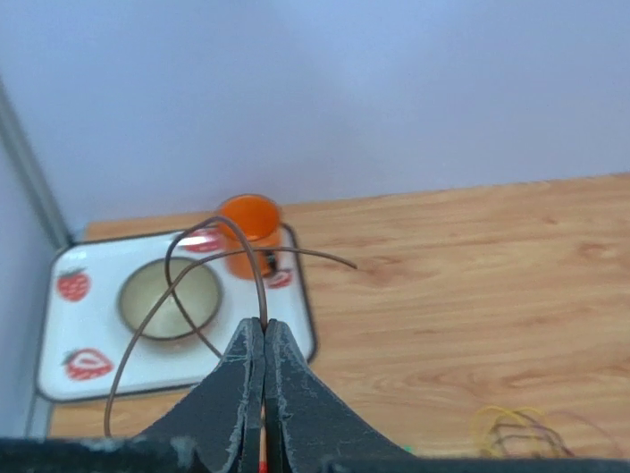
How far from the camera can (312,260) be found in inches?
32.94

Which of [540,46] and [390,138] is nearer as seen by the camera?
[540,46]

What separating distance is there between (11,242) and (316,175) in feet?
1.45

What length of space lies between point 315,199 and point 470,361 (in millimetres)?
345

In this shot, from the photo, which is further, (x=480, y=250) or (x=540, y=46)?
(x=480, y=250)

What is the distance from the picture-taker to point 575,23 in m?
0.76

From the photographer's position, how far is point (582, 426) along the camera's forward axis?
66.8 cm

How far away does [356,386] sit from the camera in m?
0.70

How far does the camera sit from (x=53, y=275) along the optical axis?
0.80m

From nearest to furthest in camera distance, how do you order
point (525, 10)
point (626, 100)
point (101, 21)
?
point (101, 21) < point (525, 10) < point (626, 100)

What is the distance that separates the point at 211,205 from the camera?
2.947ft

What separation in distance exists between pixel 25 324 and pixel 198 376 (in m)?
0.26

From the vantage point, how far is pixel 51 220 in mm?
848

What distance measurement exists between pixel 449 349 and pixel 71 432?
47.0 centimetres

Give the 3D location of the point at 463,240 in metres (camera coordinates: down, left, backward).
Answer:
(0.007, -0.213, -0.861)

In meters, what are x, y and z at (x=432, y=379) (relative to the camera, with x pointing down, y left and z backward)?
(0.173, -0.140, -0.707)

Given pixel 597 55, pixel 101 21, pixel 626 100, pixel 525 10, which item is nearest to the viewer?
pixel 101 21

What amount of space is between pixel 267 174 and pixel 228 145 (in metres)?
0.08

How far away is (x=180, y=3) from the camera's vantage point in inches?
26.41

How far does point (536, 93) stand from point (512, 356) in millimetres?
363

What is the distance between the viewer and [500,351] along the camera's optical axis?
73.4 centimetres

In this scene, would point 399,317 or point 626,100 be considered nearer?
point 399,317

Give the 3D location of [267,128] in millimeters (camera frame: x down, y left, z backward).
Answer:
(-149, 67, -810)
